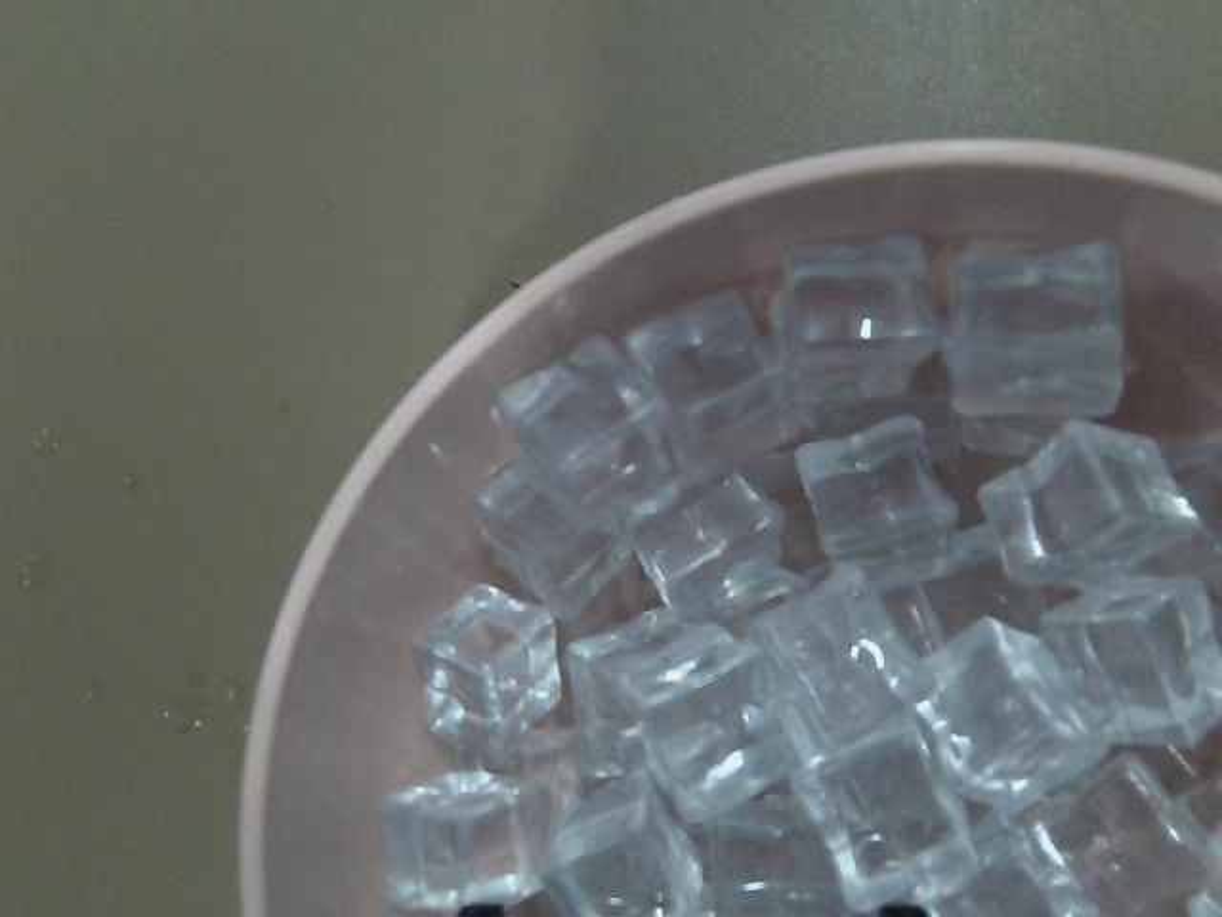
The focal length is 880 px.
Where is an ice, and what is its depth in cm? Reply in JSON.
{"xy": [464, 835], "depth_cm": 15.6}
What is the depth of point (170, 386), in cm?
23.9
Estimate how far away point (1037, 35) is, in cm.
21.0
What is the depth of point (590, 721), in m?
0.17
